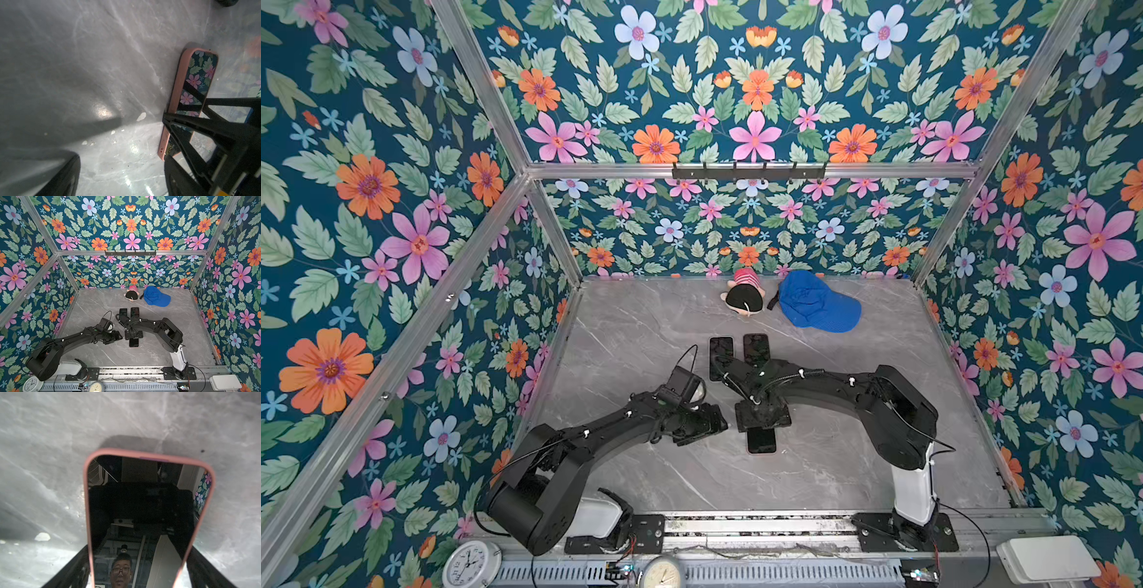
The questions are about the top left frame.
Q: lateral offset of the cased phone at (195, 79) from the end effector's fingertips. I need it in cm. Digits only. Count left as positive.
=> -9.1
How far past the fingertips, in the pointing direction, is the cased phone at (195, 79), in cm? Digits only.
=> 6.8
